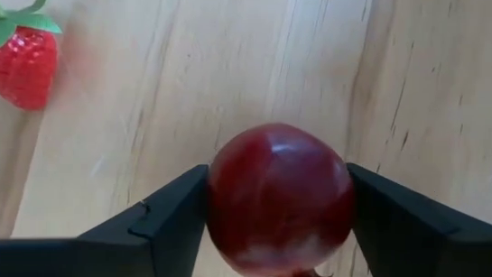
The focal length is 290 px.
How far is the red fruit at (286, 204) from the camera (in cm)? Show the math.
Physical size: about 4.3 cm
Opposite edges: (209, 202), (353, 206)
Size in pixels = sqrt((353 - 209)^2 + (206 - 202)^2) = 144 px
Depth = focal length * physical size / size in pixels = 290 * 4.3 / 144 = 8.7 cm
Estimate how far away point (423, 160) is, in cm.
11.3
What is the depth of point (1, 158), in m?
0.115
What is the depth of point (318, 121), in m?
0.115
